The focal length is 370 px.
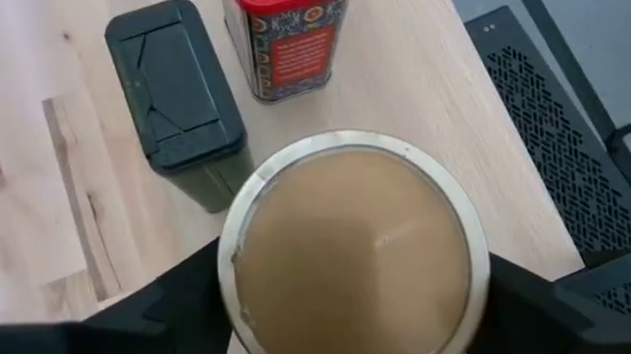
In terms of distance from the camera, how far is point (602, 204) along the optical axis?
0.566 metres

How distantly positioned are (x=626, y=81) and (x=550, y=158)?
1.074m

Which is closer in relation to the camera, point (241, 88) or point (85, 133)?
point (241, 88)

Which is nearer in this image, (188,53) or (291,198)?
(291,198)

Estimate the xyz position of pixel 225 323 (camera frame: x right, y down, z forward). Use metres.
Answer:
(-0.021, 0.034, 0.084)

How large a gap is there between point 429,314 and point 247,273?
1.53 inches

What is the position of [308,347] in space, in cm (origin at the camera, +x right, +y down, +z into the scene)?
(-0.2, 3.5, 7.4)

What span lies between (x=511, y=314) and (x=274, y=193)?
0.055 meters

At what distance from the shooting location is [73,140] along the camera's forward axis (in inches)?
13.38

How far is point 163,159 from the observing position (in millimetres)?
111

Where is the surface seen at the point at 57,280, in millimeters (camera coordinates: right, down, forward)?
(-222, 89, 310)

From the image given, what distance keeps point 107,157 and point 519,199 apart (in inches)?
13.17

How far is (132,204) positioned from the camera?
1.085 ft

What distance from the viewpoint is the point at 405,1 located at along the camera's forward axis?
0.231 m

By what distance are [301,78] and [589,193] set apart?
574 mm

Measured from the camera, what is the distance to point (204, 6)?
8.60 inches

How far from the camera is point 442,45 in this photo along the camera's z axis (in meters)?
0.226

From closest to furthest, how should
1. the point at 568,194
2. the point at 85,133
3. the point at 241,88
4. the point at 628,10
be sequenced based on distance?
the point at 241,88 < the point at 85,133 < the point at 568,194 < the point at 628,10

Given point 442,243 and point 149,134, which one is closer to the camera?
point 442,243

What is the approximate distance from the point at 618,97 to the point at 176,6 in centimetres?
161.2

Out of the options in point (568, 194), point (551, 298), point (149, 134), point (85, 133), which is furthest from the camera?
point (568, 194)

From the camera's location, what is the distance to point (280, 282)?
3.03 inches

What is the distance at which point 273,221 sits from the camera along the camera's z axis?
0.265 feet
